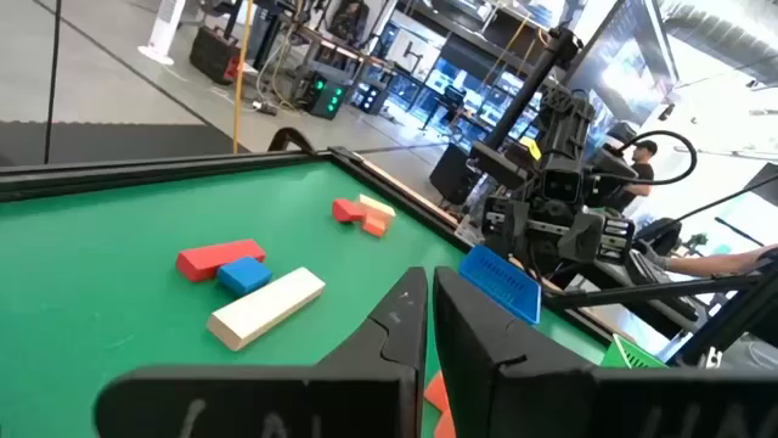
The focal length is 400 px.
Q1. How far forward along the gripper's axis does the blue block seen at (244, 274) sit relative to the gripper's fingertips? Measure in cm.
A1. 18.8 cm or so.

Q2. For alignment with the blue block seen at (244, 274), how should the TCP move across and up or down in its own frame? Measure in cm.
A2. The sideways and vertical offset from the gripper's axis to the blue block seen at (244, 274) is 13.0 cm to the left and 9.3 cm down.

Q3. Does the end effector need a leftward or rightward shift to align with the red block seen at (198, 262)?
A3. Left, as far as I can tell.

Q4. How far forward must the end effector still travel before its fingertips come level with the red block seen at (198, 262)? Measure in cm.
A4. About 18.3 cm, forward only.

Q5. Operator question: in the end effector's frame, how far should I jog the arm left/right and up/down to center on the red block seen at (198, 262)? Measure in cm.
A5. Aligning the claw with the red block seen at (198, 262) in the gripper frame takes 16.3 cm to the left and 7.9 cm down.

